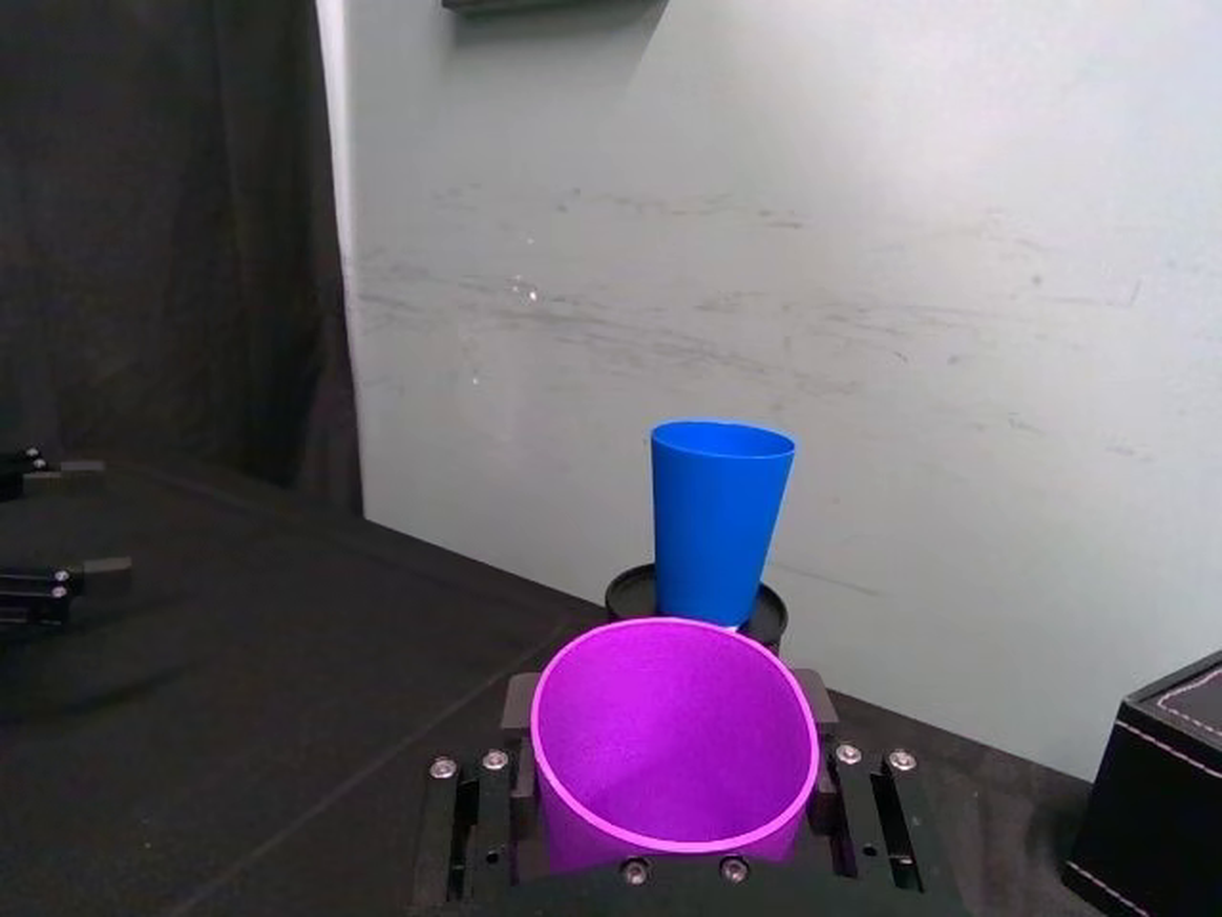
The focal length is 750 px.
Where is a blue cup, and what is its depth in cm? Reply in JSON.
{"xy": [718, 469], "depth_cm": 30.5}
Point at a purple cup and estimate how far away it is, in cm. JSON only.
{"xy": [673, 730], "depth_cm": 16.7}
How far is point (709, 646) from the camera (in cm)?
16.0
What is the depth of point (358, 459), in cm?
109.8
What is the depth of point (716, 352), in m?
0.755
